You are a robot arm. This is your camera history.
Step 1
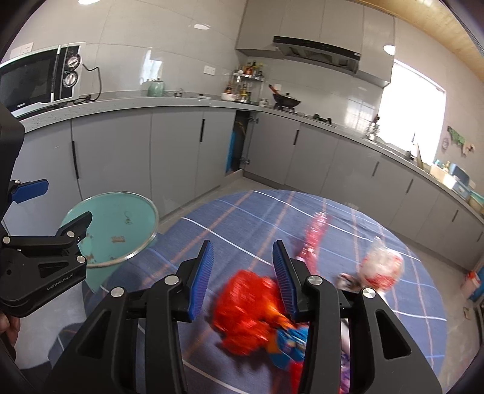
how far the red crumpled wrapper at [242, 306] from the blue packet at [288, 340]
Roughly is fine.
6 cm
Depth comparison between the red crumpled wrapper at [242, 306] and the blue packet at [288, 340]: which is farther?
the red crumpled wrapper
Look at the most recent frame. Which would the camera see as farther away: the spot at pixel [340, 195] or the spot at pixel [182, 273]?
the spot at pixel [340, 195]
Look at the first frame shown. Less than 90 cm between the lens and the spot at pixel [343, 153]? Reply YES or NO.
NO
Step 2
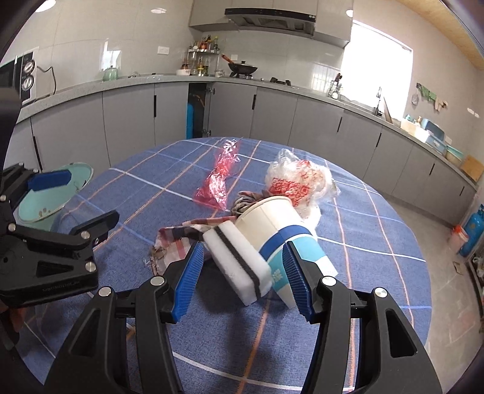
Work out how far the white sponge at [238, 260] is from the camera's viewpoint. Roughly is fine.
13 cm
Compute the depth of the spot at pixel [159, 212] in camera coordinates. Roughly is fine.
23 cm
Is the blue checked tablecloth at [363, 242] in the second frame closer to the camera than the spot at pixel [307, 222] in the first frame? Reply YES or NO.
YES
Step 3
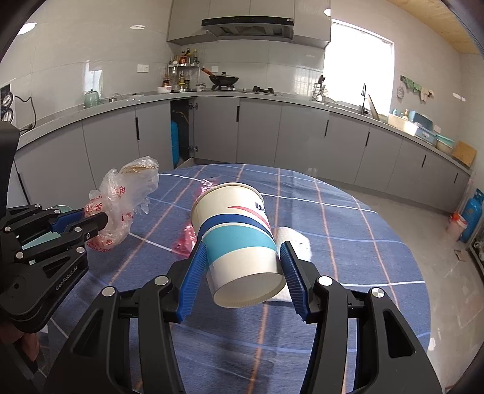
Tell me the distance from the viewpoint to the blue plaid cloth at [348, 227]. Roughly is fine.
30 cm
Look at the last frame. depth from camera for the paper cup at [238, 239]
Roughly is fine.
12 cm
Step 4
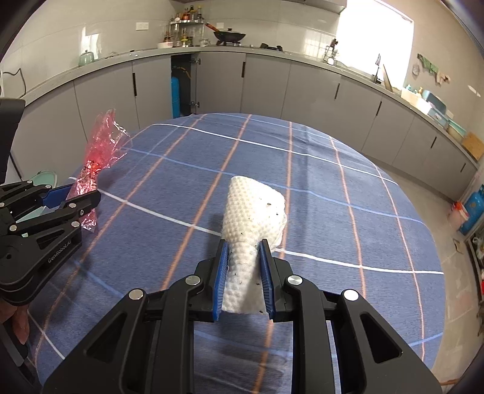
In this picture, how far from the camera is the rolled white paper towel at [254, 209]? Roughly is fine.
13 cm
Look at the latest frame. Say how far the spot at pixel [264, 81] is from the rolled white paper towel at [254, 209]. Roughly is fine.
163 cm
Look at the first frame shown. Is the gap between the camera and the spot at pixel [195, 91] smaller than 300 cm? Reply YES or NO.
YES
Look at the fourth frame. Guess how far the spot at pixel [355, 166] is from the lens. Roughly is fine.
29 cm
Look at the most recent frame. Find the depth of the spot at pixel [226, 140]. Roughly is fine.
31 cm
